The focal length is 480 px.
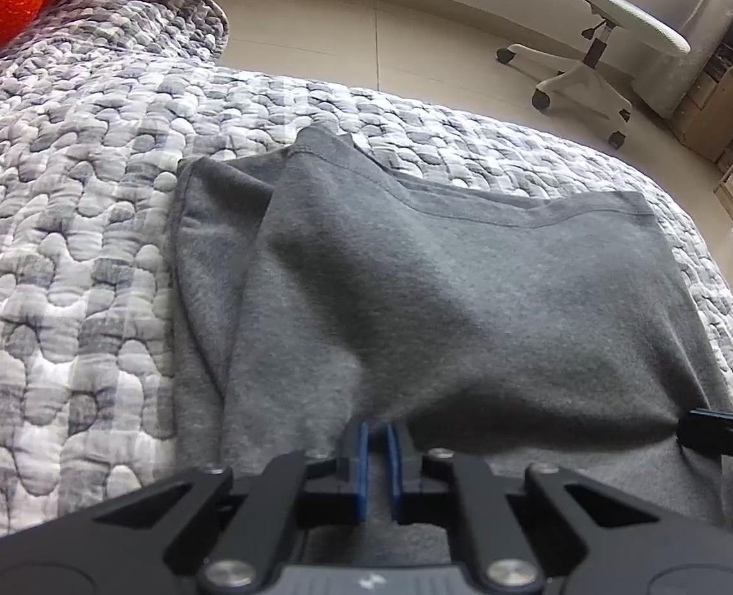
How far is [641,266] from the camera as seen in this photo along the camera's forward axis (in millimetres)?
242

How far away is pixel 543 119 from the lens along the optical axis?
1.411 m

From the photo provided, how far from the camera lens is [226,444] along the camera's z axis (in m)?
0.146

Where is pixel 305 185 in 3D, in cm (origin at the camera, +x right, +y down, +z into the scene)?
(-2.7, -4.9, 20.7)

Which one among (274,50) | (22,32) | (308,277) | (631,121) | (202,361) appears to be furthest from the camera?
(631,121)

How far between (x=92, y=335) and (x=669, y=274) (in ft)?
0.994

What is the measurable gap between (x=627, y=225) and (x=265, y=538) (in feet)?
0.915

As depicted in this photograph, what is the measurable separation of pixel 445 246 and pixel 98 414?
162 mm

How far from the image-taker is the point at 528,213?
0.269 m

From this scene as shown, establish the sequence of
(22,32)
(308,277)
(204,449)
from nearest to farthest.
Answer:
(204,449), (308,277), (22,32)

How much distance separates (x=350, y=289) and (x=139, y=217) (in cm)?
10.8

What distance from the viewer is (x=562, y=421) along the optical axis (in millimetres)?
174

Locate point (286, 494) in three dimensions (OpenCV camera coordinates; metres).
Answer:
(-0.015, 0.036, 0.083)

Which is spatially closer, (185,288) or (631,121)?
(185,288)

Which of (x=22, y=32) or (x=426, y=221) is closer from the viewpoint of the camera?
(x=426, y=221)

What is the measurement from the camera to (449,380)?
0.168 metres

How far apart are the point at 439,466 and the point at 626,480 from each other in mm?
116

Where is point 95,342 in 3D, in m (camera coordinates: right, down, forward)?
(-0.105, 0.016, 0.164)

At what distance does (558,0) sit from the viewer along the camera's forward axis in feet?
5.643

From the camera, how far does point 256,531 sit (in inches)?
2.68

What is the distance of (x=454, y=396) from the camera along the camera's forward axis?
16.6cm

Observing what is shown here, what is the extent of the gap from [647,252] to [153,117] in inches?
11.84

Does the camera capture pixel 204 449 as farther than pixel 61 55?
No
